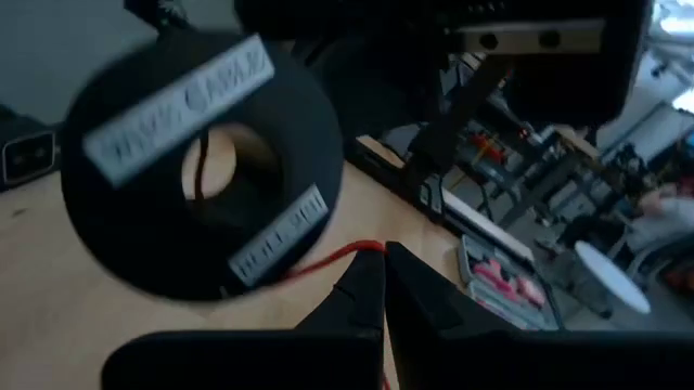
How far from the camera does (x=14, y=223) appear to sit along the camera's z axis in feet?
0.932

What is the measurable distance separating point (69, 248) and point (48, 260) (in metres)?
0.018

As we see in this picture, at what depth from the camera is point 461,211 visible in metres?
0.786

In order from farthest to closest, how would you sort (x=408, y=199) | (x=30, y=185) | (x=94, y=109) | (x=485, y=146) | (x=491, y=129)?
(x=485, y=146) > (x=491, y=129) > (x=408, y=199) > (x=30, y=185) > (x=94, y=109)

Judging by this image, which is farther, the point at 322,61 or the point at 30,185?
the point at 30,185

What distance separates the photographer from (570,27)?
0.113 m

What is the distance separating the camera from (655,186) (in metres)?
3.261

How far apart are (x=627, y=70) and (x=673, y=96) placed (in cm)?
543.6

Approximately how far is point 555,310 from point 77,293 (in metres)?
0.730

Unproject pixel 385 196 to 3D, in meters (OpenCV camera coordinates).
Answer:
(0.067, 0.000, 0.671)

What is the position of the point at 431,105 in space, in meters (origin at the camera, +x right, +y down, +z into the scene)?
(0.034, -0.039, 0.149)

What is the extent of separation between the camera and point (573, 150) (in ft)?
8.004

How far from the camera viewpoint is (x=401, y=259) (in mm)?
89

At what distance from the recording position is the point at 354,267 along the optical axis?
0.084 metres

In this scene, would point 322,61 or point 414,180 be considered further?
point 414,180

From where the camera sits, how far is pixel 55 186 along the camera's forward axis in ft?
1.070
